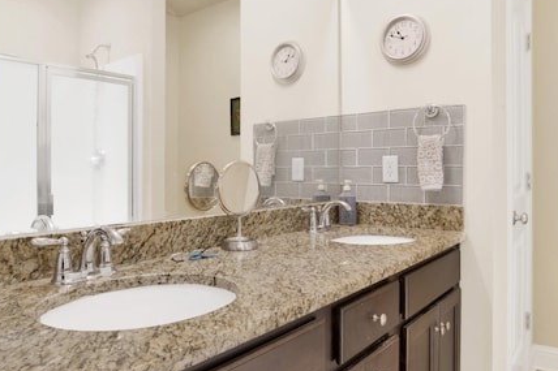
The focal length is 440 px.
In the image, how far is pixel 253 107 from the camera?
1694 millimetres

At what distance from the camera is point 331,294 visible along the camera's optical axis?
922 mm

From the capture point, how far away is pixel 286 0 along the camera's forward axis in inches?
72.7

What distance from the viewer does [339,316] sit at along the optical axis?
1.01 meters

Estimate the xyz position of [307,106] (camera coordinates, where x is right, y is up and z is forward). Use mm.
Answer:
(125, 363, 1986)

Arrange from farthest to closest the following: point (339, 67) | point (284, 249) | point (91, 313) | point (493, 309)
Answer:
1. point (339, 67)
2. point (493, 309)
3. point (284, 249)
4. point (91, 313)

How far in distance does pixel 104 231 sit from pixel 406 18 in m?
1.53

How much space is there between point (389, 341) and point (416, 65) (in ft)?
3.86

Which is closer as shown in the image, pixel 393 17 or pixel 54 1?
pixel 54 1

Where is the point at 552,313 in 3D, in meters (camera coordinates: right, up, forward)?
(1.55, -0.72, 2.58)

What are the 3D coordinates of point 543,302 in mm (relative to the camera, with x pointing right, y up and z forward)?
(1514, -673, 2609)

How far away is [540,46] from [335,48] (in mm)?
1301

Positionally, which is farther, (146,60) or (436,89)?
(436,89)

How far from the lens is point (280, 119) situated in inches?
72.5

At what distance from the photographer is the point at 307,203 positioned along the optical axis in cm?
196

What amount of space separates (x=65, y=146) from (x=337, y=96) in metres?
1.36

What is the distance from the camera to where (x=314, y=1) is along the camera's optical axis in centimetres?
200

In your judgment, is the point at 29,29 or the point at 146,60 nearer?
the point at 29,29

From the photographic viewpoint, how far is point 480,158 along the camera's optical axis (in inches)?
68.3

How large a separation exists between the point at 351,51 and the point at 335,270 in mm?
1311

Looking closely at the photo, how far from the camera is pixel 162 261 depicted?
1.22m

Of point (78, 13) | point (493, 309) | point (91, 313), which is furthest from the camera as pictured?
point (493, 309)

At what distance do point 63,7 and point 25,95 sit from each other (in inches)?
10.0
